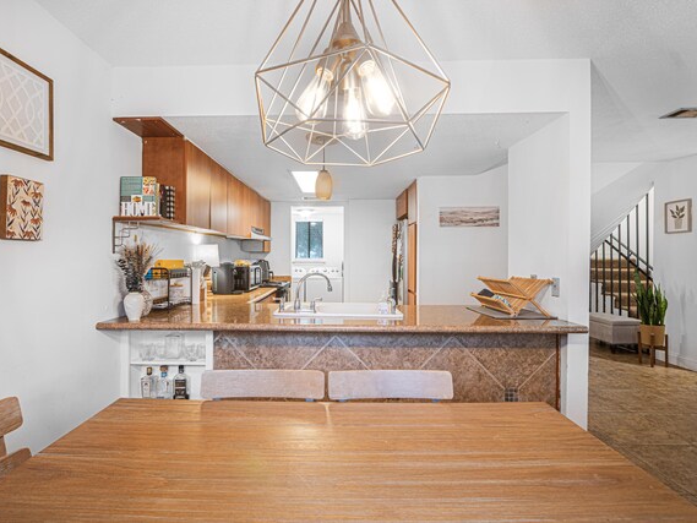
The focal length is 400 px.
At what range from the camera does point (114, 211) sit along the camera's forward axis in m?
2.35

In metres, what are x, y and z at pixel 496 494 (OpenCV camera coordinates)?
(0.33, 0.51, 0.89)

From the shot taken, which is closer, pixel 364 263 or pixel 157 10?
pixel 157 10

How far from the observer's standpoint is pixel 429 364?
227 cm

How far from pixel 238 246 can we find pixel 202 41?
3494 millimetres

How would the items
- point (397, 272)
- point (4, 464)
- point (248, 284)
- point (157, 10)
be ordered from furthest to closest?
point (397, 272) > point (248, 284) > point (157, 10) > point (4, 464)

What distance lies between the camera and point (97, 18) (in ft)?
6.22

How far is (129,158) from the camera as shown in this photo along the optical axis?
252cm

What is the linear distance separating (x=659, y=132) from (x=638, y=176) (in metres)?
1.64

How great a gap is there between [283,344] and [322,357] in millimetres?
233

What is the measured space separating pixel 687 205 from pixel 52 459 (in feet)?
19.2

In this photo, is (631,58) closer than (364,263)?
Yes

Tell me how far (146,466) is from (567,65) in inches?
107

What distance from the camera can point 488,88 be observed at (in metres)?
2.33

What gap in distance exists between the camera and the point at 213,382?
1525 mm

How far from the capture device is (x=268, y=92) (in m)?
2.40

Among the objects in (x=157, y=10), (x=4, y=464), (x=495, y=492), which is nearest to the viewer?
(x=495, y=492)

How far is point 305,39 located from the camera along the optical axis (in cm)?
207

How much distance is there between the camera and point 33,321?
5.73 ft

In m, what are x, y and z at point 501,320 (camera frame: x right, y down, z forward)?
(0.88, 0.34, 2.32)

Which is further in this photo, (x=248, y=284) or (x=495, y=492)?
(x=248, y=284)

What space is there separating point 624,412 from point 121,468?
12.1 ft

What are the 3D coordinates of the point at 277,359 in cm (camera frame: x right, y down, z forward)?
(-40, 56, 228)
